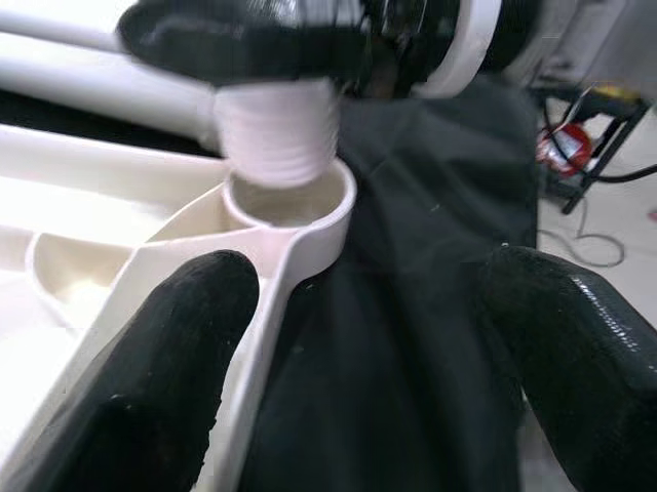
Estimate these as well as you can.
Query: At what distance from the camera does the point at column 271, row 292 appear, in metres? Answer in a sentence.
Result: From the viewpoint of this photo, the point at column 271, row 292 is 0.131m away.
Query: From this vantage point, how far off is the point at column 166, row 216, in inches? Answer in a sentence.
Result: The distance between the lens and the point at column 166, row 216 is 6.7in.
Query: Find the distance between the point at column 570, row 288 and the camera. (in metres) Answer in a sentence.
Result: From where the picture was taken, the point at column 570, row 288 is about 0.072m away.
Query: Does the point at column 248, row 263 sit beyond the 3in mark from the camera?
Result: Yes.
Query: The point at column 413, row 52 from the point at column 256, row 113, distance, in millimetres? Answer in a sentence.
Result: The vector from the point at column 413, row 52 to the point at column 256, row 113 has a length of 50mm.
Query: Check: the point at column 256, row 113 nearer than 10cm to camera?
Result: No.
